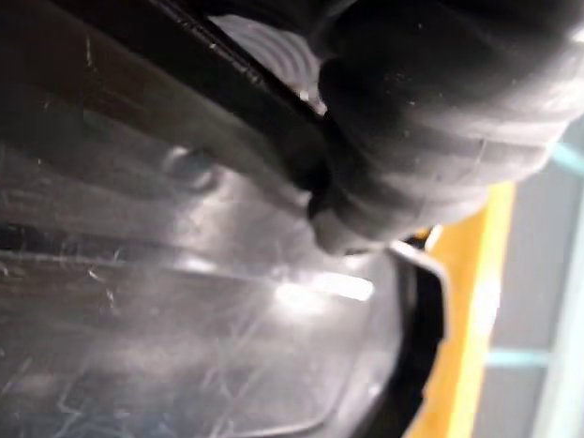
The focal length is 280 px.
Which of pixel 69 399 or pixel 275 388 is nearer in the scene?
pixel 69 399

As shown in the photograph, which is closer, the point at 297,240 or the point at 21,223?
the point at 21,223

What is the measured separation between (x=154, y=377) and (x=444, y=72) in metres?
0.140

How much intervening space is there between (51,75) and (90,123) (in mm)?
15

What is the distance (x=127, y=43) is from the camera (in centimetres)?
9.1

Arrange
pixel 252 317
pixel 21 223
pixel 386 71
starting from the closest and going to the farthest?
pixel 386 71, pixel 21 223, pixel 252 317

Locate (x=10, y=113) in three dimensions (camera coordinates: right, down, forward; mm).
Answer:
(-80, -30, 84)

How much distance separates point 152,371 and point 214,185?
8.0 cm

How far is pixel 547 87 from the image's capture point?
0.164 feet

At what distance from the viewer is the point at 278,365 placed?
0.143 meters

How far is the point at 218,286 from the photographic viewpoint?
0.398 feet

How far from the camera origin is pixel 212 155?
0.361 ft

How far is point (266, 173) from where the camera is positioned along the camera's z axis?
0.119 metres

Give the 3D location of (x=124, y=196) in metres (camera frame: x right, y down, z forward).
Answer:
(-0.058, -0.008, 0.100)

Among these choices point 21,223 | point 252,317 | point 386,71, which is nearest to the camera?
point 386,71

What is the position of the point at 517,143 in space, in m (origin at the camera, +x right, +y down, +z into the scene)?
(0.051, -0.017, 0.063)

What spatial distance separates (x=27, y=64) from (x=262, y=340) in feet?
0.428

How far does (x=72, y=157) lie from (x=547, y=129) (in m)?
0.128

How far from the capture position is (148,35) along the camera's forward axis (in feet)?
0.293

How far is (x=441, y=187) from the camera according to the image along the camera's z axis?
7.1cm

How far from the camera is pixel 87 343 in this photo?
104 millimetres

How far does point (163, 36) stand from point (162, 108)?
0.021 m

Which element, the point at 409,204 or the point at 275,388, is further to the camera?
the point at 275,388
